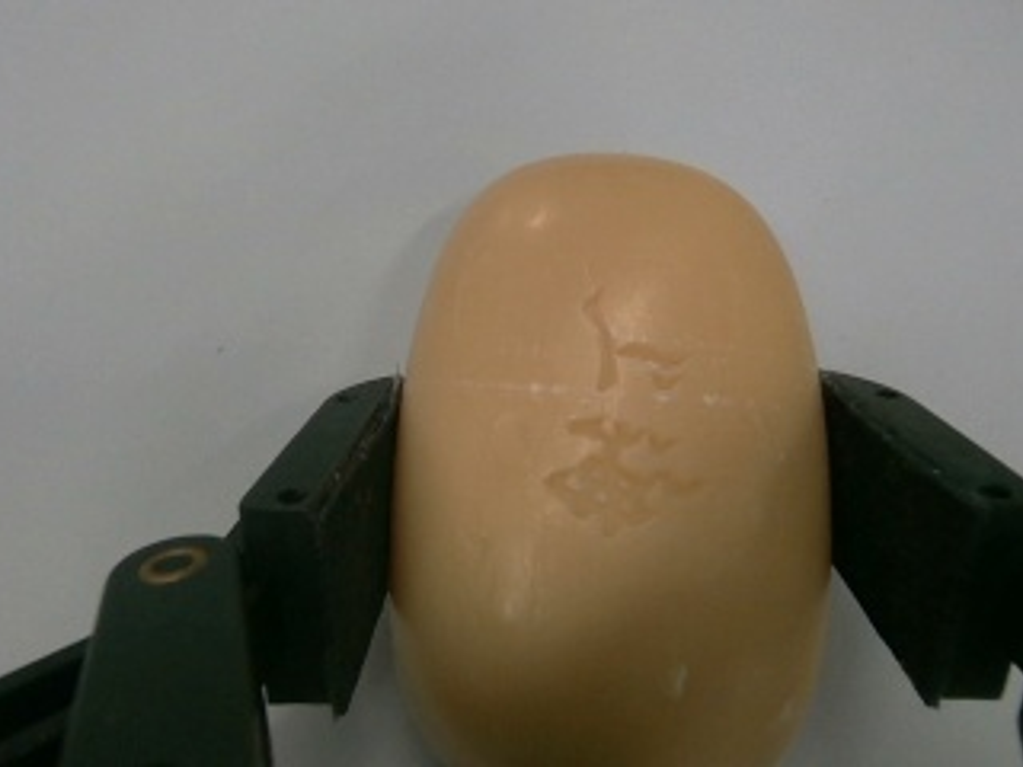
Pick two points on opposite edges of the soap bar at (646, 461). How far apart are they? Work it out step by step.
Actual span ~ 5.1 cm
Edges: (398, 461), (826, 461)
Span in the image = 826 - 398 = 428 px
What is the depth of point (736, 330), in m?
0.081
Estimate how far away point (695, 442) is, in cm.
7.5
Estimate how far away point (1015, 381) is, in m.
0.116
